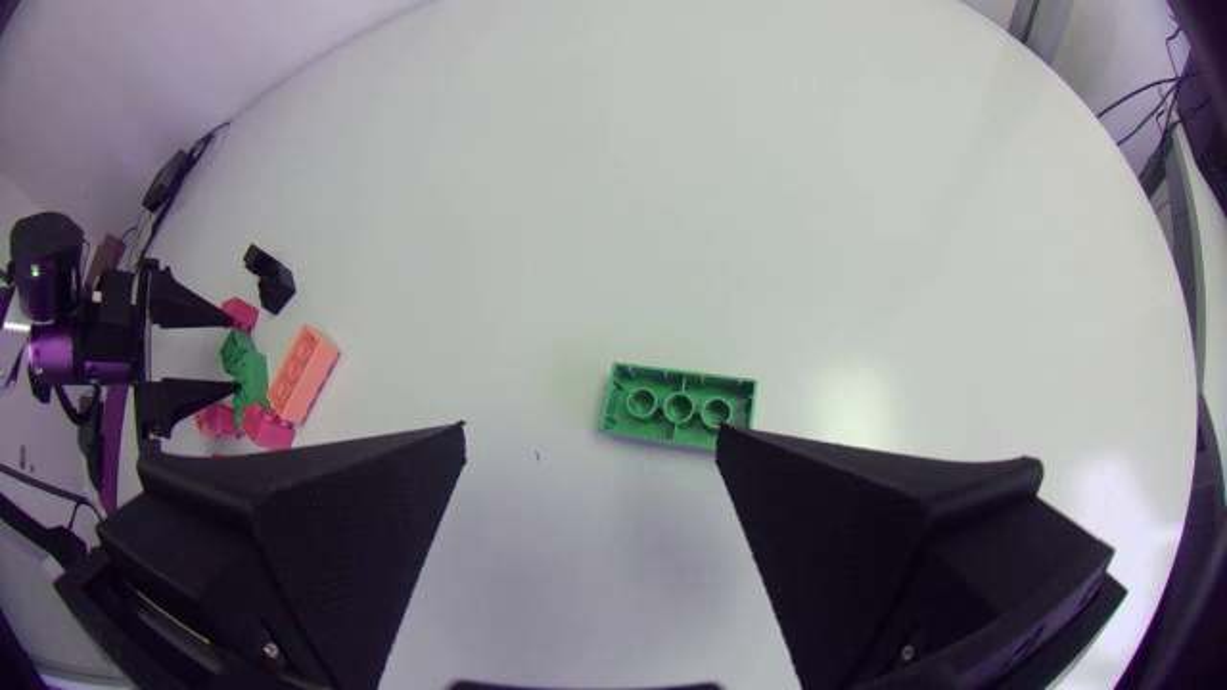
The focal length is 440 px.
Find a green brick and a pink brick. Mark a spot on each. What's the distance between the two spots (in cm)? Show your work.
Green brick: pixel (671, 405), depth ≈ 17.9 cm
Pink brick: pixel (313, 353), depth ≈ 24.5 cm
Difference across the image ≈ 22.0 cm
Depth difference = 24.5 - 17.9 = 6.6 cm
Distance = √(difference across the image² + depth difference²) = √(22.0² + 6.6²) = 23.0 cm
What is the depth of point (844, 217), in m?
0.21
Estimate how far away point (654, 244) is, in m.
0.23
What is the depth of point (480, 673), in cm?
16.6
